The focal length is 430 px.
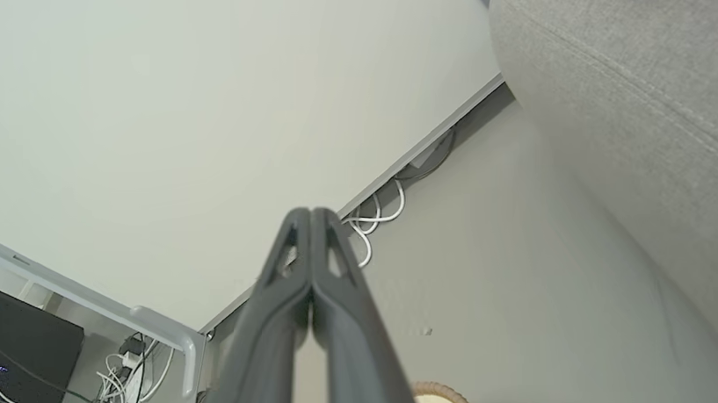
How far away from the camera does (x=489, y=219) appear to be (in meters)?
0.712

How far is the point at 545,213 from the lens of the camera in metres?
0.649

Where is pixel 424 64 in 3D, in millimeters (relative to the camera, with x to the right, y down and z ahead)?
(108, -231, 732)

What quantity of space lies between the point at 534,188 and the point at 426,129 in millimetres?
219

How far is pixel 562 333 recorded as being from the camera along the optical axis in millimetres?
538

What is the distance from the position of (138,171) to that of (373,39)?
0.473 m

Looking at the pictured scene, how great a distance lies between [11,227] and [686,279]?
39.04 inches

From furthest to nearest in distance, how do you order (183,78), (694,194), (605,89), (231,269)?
1. (231,269)
2. (183,78)
3. (605,89)
4. (694,194)

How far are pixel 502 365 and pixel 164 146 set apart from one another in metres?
0.626

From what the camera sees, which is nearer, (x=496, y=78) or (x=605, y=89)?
(x=605, y=89)

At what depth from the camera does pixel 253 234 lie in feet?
2.856

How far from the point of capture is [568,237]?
60.5cm

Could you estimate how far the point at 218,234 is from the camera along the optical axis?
85.4 cm

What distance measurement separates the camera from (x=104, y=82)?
0.639m

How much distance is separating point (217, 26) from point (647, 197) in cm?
59.2

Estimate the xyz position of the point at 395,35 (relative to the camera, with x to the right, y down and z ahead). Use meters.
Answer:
(0.056, -0.267, 0.693)

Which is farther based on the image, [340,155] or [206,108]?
[340,155]

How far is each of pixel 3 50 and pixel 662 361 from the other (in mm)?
937

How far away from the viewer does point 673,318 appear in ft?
1.539

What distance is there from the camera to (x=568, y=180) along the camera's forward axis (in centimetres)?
65.4

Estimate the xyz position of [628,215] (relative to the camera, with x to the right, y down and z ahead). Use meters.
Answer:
(0.193, 0.010, 0.325)

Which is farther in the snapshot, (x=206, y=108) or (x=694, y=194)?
(x=206, y=108)

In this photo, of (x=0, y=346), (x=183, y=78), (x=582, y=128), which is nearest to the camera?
(x=582, y=128)
